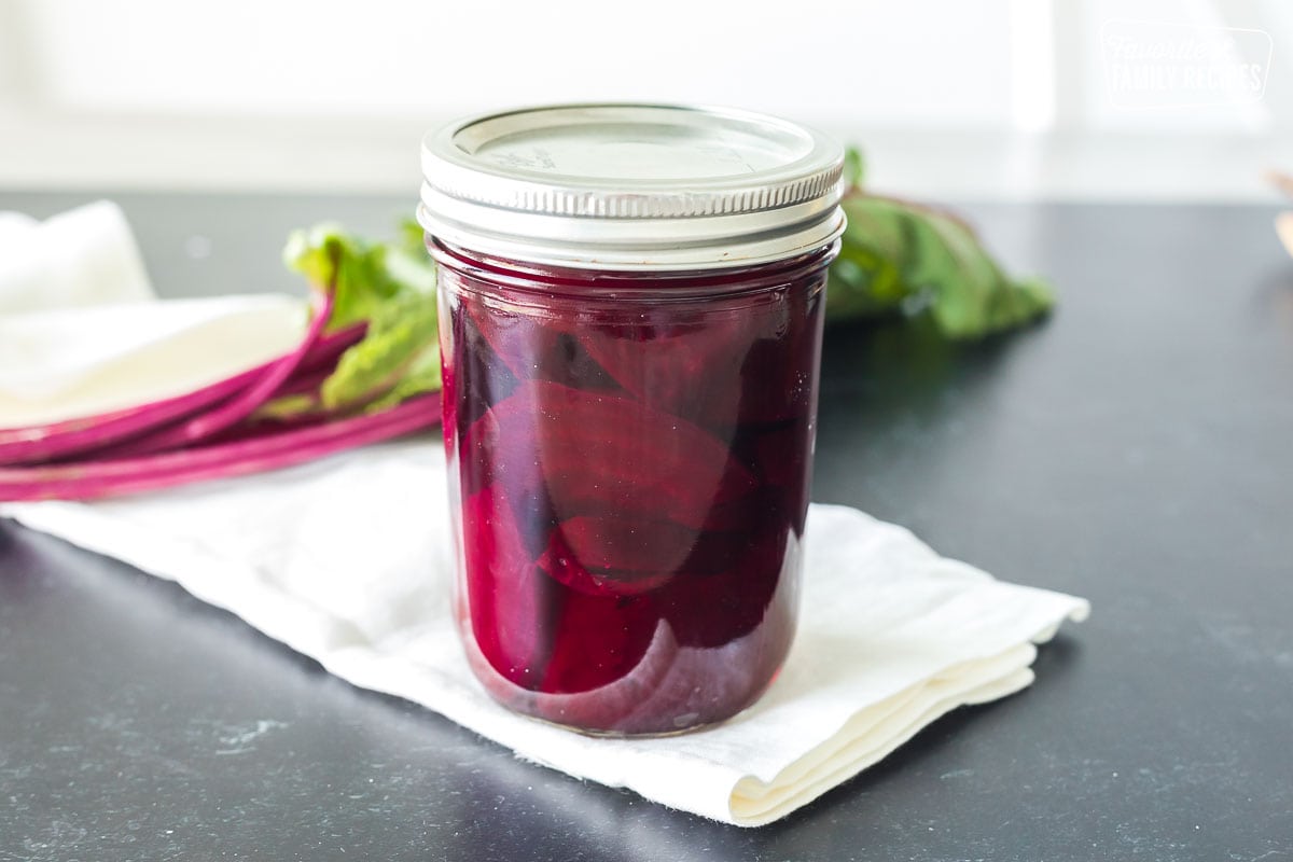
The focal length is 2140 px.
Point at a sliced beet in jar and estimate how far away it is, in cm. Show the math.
Location: (631, 400)
Edge pixels: (626, 731), (631, 105)
Size in the image = √((631 − 626)² + (731 − 105)²) = 626 px
Actual size ≈ 13.3 cm
Depth = focal length × actual size / size in the image = 2140 × 13.3 / 626 = 45.5 cm
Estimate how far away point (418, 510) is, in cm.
58.2
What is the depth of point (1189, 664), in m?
0.527
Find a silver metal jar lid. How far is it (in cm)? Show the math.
Location: (631, 186)
Edge pixels: (421, 186), (840, 190)
Size in the image = √((840 − 421)² + (190 − 186)²) = 419 px
Actual size ≈ 8.6 cm
Depth = focal length × actual size / size in the image = 2140 × 8.6 / 419 = 43.9 cm
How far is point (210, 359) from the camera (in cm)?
65.6
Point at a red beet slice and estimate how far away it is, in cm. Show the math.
Location: (603, 455)
Edge pixels: (470, 429), (754, 486)
Size in the image = √((754 − 470)² + (486 − 429)²) = 290 px
Actual size ≈ 6.1 cm
Depth = focal length × actual size / size in the image = 2140 × 6.1 / 290 = 45.0 cm
